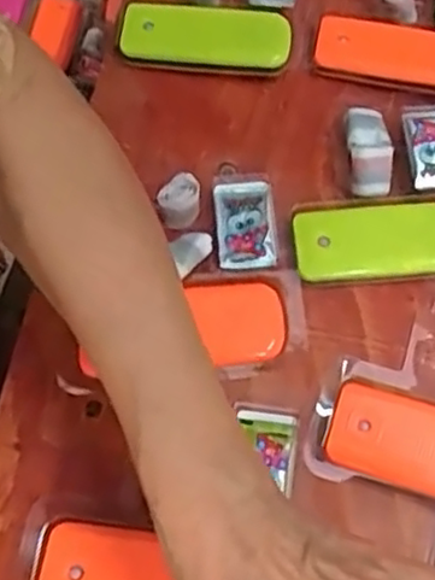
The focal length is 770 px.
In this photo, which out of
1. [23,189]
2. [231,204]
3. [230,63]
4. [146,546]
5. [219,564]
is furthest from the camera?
[230,63]

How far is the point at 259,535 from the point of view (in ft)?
0.932

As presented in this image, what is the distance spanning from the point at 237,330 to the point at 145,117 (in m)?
0.156

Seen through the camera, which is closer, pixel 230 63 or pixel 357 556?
pixel 357 556

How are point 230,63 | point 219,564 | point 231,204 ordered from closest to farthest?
1. point 219,564
2. point 231,204
3. point 230,63

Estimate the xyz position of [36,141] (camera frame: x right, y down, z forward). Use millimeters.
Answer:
(-69, -57, 305)

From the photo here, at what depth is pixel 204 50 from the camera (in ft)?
1.568

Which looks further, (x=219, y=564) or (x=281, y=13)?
(x=281, y=13)

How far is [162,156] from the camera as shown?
1.521 feet

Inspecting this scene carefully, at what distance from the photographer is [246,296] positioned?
1.349 feet

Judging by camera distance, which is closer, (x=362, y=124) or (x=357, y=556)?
(x=357, y=556)

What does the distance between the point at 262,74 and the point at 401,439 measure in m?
0.244

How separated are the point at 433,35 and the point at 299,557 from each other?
0.353 m

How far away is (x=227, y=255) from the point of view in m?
0.415

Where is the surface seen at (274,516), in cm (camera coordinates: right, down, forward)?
(2.2, 8.5, 29.0)

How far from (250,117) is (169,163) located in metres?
0.064

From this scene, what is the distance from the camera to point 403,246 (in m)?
0.421

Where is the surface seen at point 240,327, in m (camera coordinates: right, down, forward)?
(0.013, 0.020, 0.408)

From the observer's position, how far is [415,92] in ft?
1.567

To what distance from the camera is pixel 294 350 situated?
1.322 feet

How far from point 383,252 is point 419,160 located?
7.0 centimetres

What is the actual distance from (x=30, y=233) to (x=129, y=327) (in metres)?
0.055

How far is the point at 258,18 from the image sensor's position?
0.483m
